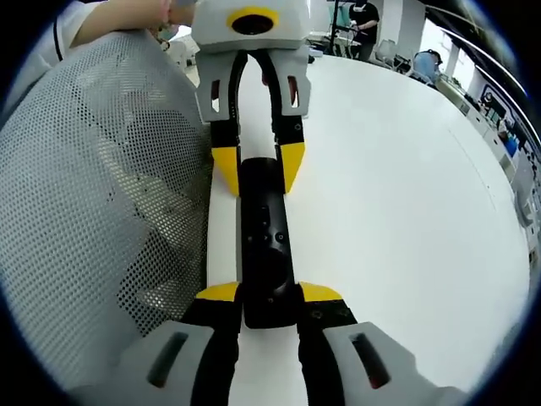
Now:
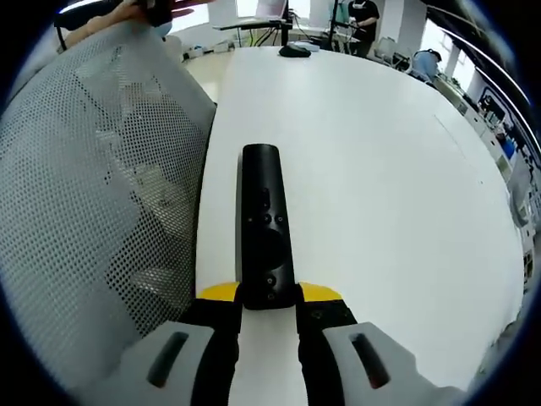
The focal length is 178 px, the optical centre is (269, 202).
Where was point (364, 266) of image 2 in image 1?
[373, 280]
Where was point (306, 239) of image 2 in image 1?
[315, 254]
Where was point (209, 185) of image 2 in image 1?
[215, 198]
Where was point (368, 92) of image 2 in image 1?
[372, 98]
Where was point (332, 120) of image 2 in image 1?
[339, 129]
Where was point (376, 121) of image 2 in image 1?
[382, 128]
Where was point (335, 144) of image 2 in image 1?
[342, 154]
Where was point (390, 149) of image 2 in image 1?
[397, 157]
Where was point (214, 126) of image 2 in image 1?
hidden
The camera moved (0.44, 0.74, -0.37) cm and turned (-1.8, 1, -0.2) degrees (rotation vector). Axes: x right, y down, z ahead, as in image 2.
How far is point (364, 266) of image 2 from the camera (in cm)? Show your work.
In image 1: (373, 280)
Lens distortion: too large to triangulate
Depth ≈ 12.9 cm
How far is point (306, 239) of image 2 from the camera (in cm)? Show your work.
In image 1: (315, 254)
Lens distortion: small
Corrected for the turn = (315, 254) rotated by (1.8, -1, 0.2) degrees = (311, 248)
Parallax in y = 248 - 239 = 9 px, too small to triangulate
Depth ≈ 14.4 cm
